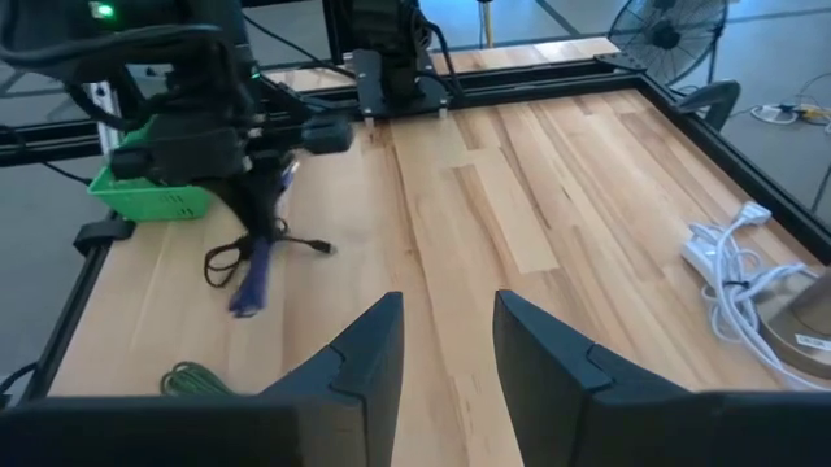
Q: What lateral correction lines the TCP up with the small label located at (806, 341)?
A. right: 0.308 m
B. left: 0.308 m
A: A
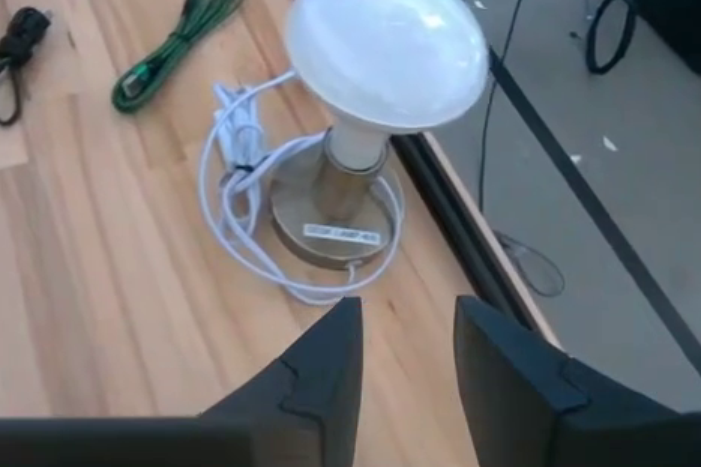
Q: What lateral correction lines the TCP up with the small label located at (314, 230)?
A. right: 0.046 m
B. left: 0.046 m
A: B
